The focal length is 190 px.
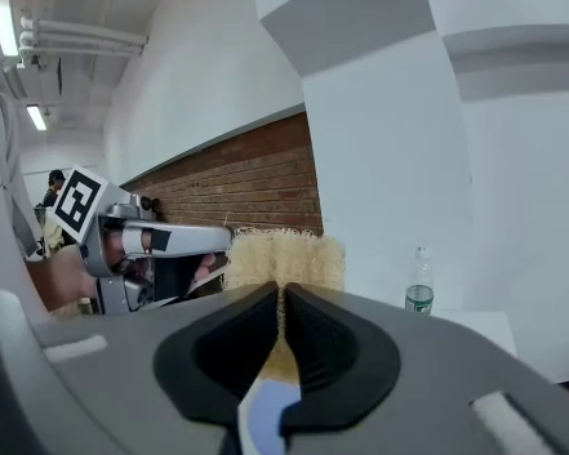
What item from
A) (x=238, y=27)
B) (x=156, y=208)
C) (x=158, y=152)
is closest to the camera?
(x=238, y=27)

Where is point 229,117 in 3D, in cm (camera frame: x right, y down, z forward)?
(-25.3, -48.4, 76.3)

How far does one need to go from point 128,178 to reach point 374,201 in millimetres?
2765

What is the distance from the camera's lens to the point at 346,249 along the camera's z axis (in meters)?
0.565

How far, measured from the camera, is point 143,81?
1.255m

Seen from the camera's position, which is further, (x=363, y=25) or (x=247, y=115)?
(x=247, y=115)

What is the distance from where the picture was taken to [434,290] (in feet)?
1.433

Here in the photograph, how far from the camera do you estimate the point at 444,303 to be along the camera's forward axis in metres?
0.427

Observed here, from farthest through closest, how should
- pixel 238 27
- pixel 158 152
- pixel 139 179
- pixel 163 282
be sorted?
pixel 139 179 → pixel 158 152 → pixel 238 27 → pixel 163 282

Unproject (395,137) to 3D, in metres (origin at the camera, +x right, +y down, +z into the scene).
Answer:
(0.263, -0.203, 0.387)

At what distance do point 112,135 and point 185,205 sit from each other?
234.0cm

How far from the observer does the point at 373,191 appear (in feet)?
1.522

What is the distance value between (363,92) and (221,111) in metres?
0.668

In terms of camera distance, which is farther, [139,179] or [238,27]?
[139,179]

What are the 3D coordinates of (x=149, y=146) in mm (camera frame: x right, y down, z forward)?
(-1191, -662, 1391)

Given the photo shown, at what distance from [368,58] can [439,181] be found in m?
0.344

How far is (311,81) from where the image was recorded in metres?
0.451

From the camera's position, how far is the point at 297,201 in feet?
2.781

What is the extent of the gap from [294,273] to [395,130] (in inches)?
17.30

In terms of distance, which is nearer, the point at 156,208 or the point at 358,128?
the point at 358,128

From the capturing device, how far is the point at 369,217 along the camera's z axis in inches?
19.40

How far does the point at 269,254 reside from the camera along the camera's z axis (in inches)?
4.97

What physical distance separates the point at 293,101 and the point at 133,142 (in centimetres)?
204.4
